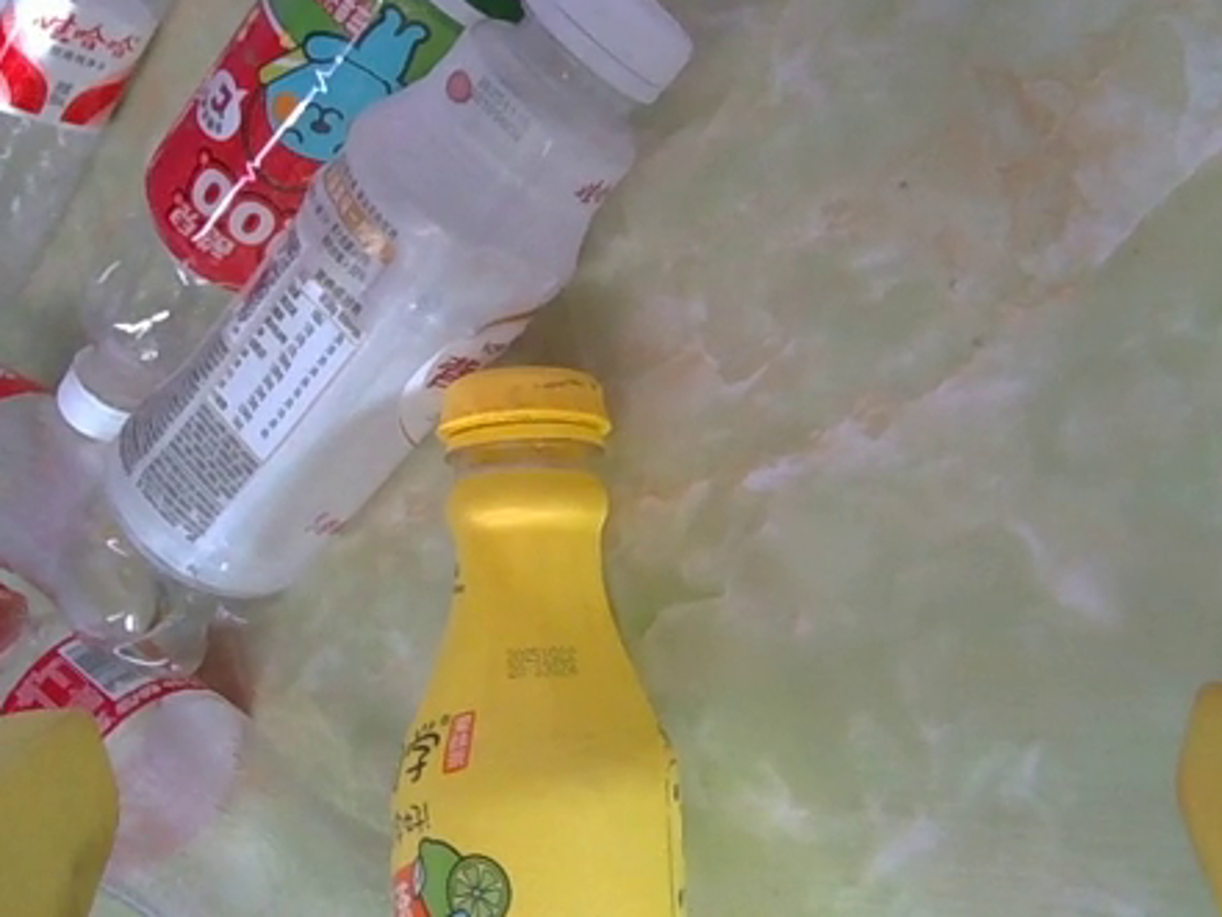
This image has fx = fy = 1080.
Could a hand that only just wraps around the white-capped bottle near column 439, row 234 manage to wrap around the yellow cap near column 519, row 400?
Yes
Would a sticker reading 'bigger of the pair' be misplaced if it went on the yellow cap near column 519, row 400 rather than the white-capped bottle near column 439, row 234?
Yes
